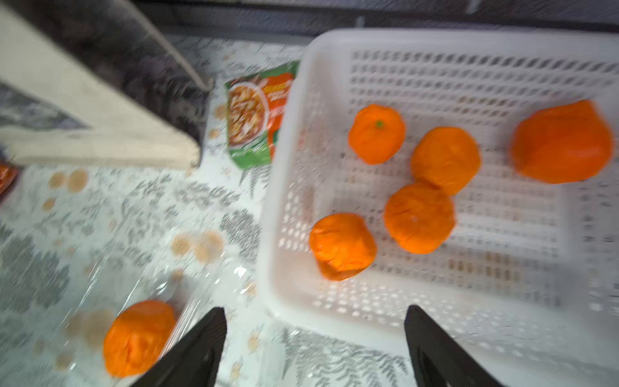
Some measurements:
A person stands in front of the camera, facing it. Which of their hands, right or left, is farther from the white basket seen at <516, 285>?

right

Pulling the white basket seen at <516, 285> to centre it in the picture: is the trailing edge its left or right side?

right

